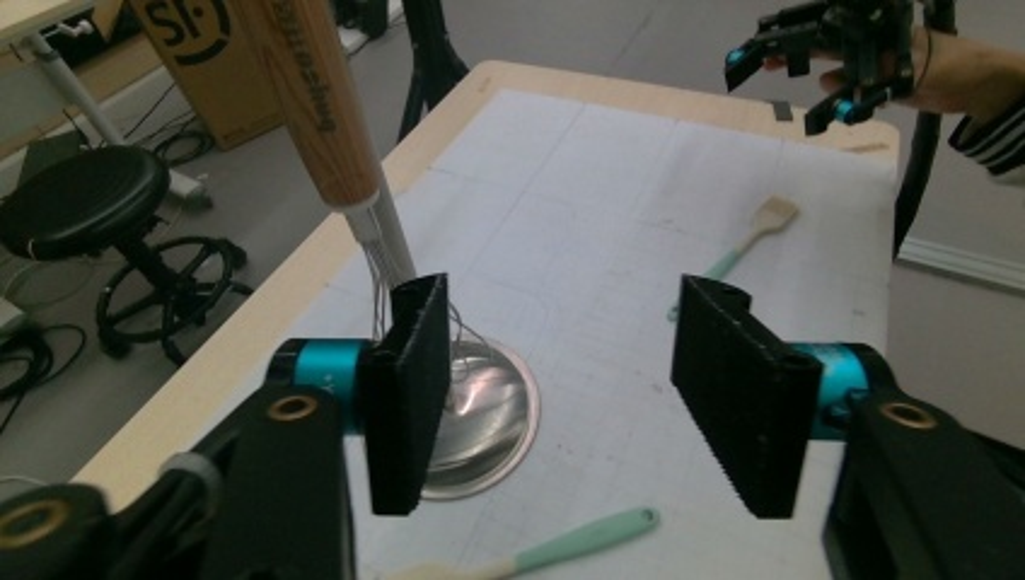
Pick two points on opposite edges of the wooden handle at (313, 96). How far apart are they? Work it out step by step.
Real size ≈ 2.2 cm
Endpoints: (282, 111), (351, 80)
Size in pixels = √((351 - 282)² + (111 - 80)²) = 76 px
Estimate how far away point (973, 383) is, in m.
1.048
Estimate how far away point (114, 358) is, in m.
1.310
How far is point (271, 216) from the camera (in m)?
1.597
